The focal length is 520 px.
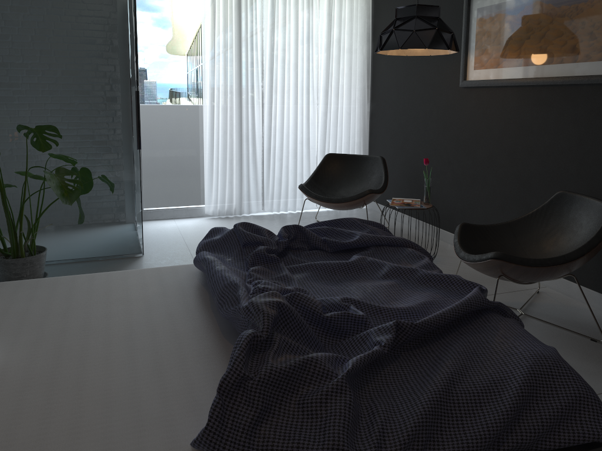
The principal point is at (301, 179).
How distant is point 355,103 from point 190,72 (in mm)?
1795

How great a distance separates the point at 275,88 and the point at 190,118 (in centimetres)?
92

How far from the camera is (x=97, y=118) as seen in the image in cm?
379

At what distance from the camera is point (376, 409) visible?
1.28 meters

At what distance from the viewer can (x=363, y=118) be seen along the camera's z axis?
5775mm

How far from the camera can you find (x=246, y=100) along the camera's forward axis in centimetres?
528

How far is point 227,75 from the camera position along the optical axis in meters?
5.14

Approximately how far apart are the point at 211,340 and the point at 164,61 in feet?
12.8

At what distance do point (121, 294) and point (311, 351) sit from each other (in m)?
1.02

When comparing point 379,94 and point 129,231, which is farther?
point 379,94

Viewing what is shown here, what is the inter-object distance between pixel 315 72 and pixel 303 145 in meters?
0.78

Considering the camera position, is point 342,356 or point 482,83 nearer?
point 342,356

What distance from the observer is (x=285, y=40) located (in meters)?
5.28

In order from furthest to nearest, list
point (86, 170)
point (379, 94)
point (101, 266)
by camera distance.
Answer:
point (379, 94) > point (101, 266) > point (86, 170)

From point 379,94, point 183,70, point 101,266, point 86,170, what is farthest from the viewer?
point 379,94

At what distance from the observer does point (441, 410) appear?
4.27 ft

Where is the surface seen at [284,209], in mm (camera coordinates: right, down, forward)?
(-181, 332, 5600)

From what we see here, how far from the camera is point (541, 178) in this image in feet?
11.4

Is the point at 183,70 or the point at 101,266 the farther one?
the point at 183,70

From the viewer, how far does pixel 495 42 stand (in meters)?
3.84

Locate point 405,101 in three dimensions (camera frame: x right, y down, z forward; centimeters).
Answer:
(102, -76, 507)

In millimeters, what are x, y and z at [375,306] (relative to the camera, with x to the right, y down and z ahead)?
(251, 425, 1737)

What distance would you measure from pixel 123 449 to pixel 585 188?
117 inches
